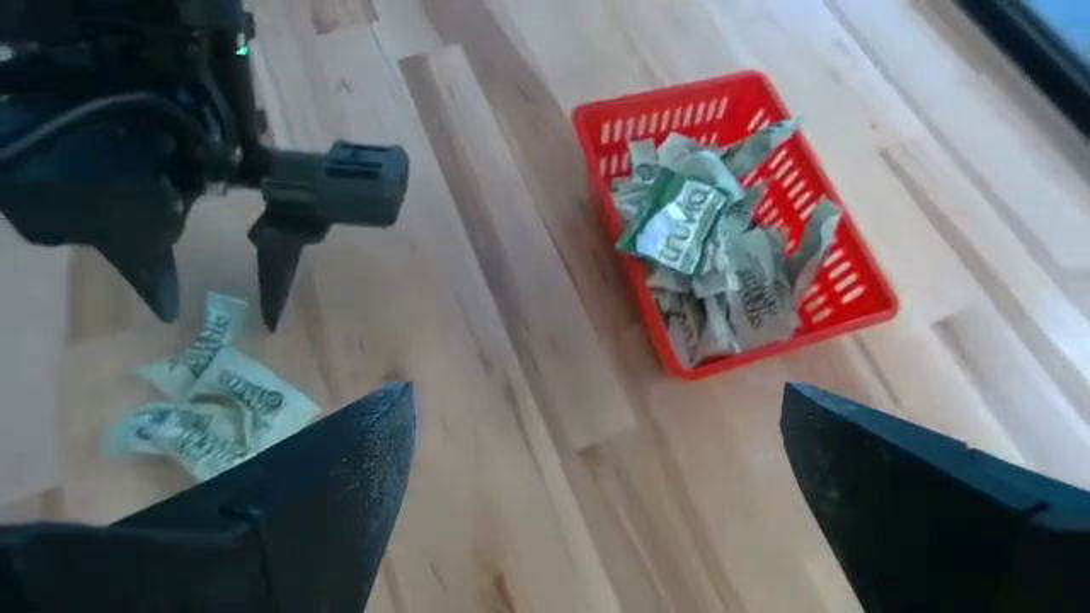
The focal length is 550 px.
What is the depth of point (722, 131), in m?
0.320
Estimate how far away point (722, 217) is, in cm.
26.5
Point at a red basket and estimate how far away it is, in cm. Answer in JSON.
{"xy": [717, 109], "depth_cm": 31.0}
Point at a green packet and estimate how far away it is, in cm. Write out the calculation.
Pixel: (668, 230)
Edges: (645, 208), (707, 236)
Size in the image = √((707 - 645)² + (236 - 208)²) = 68 px
Real size ≈ 3.2 cm
Depth = focal length · real size / size in the image = 550 · 3.2 / 68 = 25.9 cm
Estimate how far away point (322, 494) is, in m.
0.072
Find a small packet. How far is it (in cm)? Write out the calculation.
Pixel: (176, 372)
Edges: (156, 387), (235, 298)
Size in the image = √((235 - 156)² + (387 - 298)²) = 119 px
Real size ≈ 5.7 cm
Depth = focal length · real size / size in the image = 550 · 5.7 / 119 = 26.3 cm
